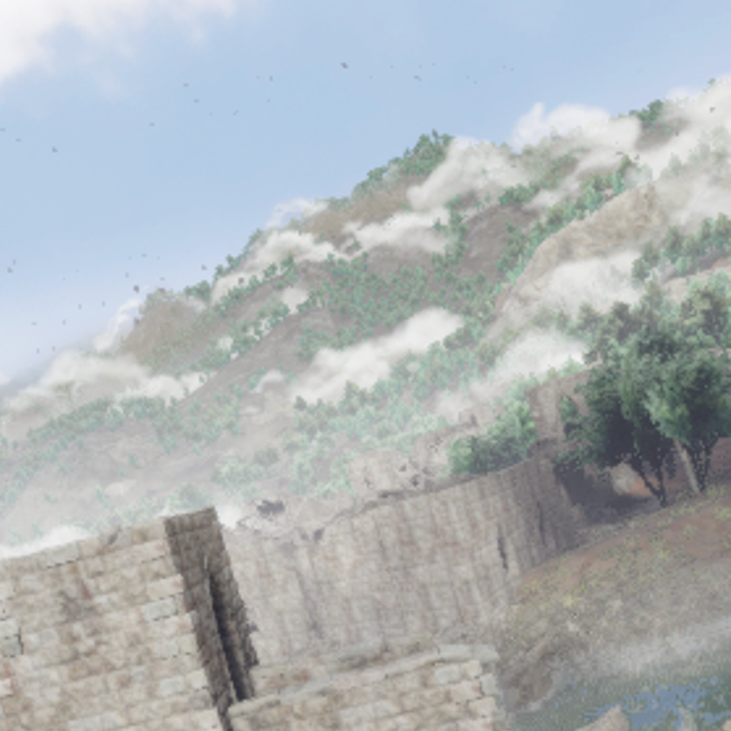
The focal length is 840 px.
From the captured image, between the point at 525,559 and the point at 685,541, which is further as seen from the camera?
the point at 525,559

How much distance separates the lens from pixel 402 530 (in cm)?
4513

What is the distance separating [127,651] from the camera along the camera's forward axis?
16830mm

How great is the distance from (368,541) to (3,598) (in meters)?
30.3

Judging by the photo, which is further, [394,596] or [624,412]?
[624,412]

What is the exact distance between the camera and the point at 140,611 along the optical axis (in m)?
17.0

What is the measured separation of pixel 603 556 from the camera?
4673 cm

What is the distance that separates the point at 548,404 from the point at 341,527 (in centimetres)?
3106

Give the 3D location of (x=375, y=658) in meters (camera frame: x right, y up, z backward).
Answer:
(0.25, -7.78, -20.95)

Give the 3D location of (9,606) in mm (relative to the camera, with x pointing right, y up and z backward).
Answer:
(-7806, -5336, -17008)

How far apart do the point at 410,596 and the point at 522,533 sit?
375 inches

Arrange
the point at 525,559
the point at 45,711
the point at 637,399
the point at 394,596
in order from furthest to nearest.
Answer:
1. the point at 637,399
2. the point at 525,559
3. the point at 394,596
4. the point at 45,711

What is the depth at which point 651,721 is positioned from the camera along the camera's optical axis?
31.0 m

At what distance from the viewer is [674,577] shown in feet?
141

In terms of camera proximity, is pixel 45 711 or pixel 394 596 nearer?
pixel 45 711

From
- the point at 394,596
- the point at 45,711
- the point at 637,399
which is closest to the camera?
the point at 45,711

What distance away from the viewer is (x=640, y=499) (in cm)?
6565

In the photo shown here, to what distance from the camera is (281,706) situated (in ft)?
58.2

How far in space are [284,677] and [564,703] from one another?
19064 millimetres

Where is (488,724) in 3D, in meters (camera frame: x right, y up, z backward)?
(2.68, -7.98, -17.61)

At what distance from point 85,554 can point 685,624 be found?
3087 centimetres

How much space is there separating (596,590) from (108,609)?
109ft

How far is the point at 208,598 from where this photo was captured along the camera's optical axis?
19068 mm
